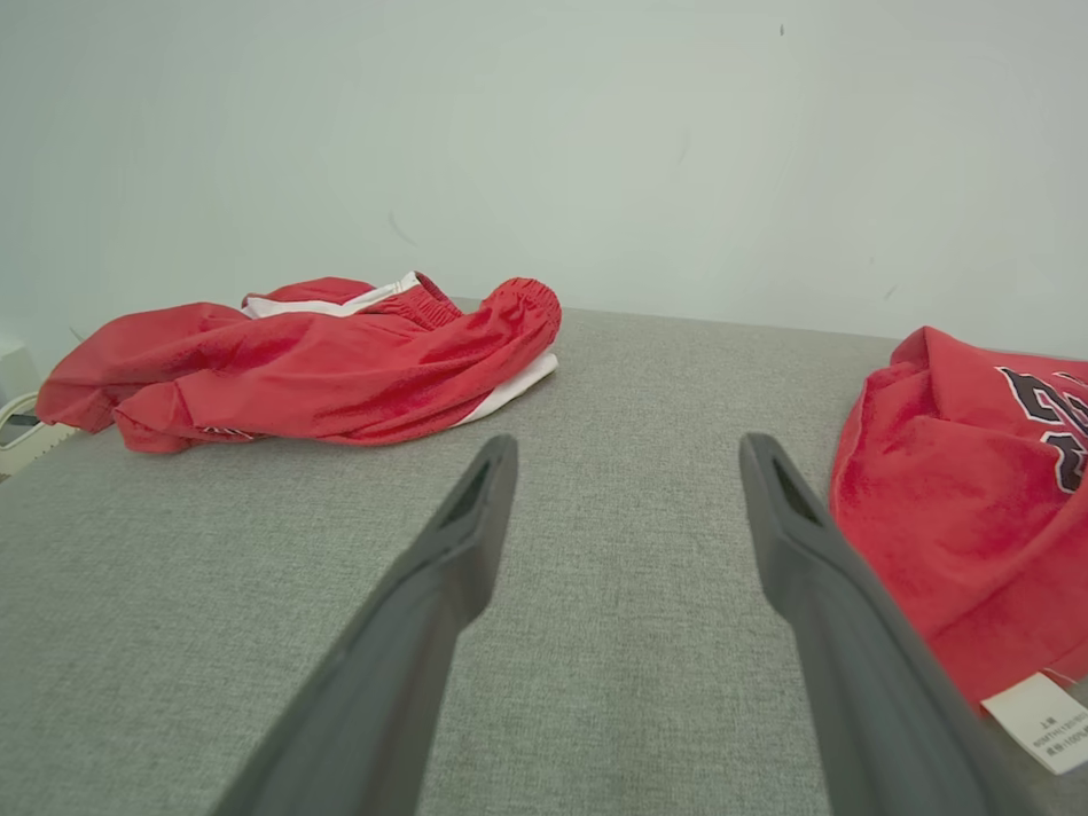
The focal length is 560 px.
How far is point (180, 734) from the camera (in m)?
0.170
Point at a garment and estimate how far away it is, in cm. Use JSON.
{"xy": [349, 362], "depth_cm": 28.6}
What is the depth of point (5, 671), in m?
0.181
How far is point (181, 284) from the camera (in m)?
0.657
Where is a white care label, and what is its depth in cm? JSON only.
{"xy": [1047, 720], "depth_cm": 17.2}
